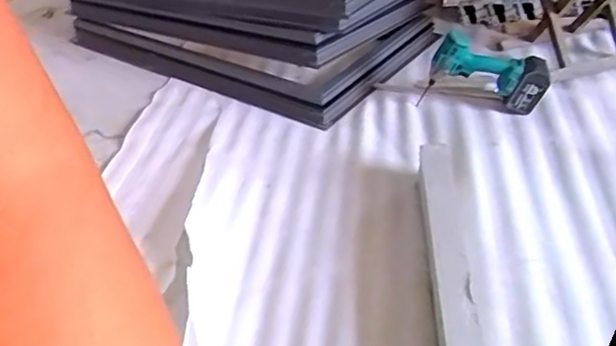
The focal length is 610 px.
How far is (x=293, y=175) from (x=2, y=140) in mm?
1219

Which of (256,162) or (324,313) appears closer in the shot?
(324,313)

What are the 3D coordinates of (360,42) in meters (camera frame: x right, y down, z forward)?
(0.143, -0.353, 1.654)

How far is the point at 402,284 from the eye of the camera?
1054 mm

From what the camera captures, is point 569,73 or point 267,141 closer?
point 267,141

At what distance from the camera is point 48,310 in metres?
0.137

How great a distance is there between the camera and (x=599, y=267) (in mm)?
1222

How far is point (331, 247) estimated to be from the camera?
3.855ft

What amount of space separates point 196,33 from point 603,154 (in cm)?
109.9

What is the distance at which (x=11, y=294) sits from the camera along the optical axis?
13.6cm

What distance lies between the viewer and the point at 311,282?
1138 mm

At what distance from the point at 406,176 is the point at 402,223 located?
6.53 inches

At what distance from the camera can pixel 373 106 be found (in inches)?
62.56

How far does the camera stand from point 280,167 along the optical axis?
1382 mm

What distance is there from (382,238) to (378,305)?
0.138m

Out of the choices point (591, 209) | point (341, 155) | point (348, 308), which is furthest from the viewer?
point (341, 155)

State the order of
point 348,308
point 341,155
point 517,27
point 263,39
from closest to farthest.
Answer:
point 348,308
point 341,155
point 263,39
point 517,27

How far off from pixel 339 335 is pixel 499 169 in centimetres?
58.7

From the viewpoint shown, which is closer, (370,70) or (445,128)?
(445,128)

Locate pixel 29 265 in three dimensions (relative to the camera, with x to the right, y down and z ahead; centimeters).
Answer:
(-6.3, 2.1, 13.8)

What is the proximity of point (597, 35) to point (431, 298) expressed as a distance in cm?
108.2

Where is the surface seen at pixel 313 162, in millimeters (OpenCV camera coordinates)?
(12, -23, 1394)

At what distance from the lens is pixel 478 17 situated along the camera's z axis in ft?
6.170
